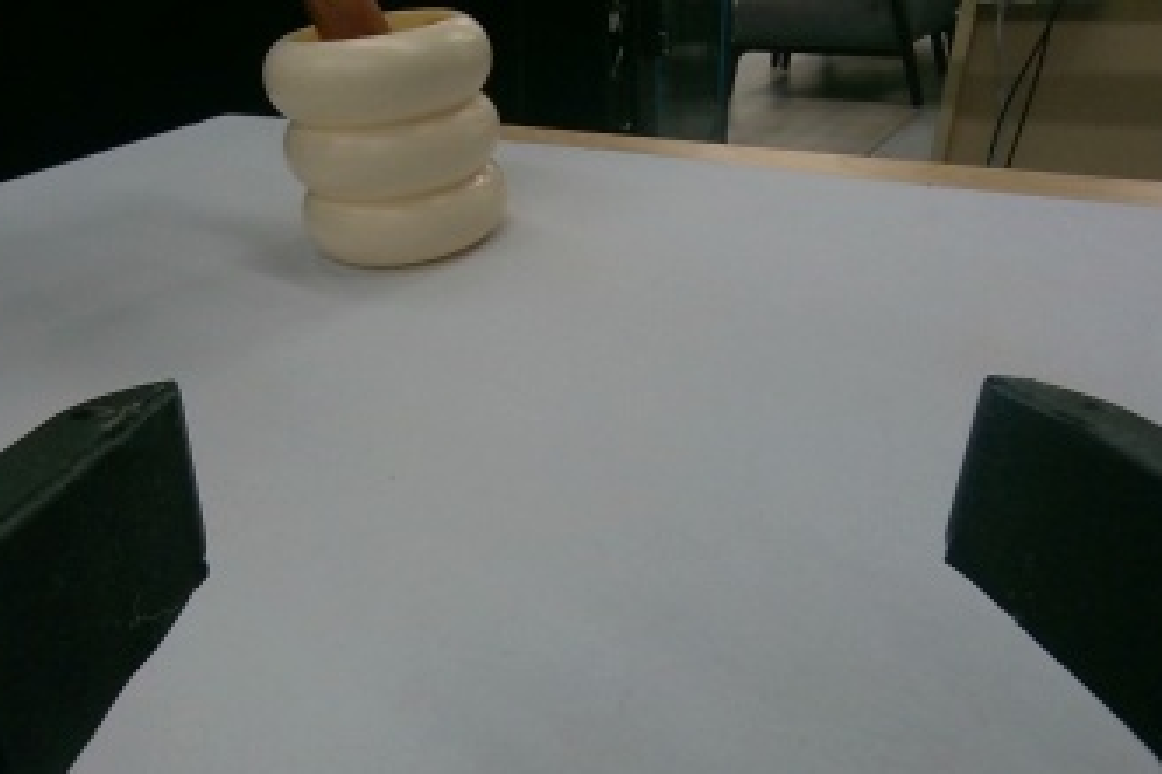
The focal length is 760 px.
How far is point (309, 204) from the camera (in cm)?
36.9
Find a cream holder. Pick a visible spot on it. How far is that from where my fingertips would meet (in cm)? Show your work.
Where the fingertips would meet: pixel (580, 478), depth ≈ 11.2 cm
Cream holder: pixel (393, 120), depth ≈ 32.5 cm
Forward = object depth - fingertip depth = 32.5 - 11.2 = 21.3 cm
Right of the fingertips ≈ -6.3 cm
Down from the fingertips ≈ -13.7 cm
Total distance = sqrt(forward^2 + right^2 + down^2) = sqrt(21.3^2 + (-6.3)^2 + (-13.7)^2) = 26.1 cm
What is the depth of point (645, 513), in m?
0.208
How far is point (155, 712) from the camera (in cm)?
17.1
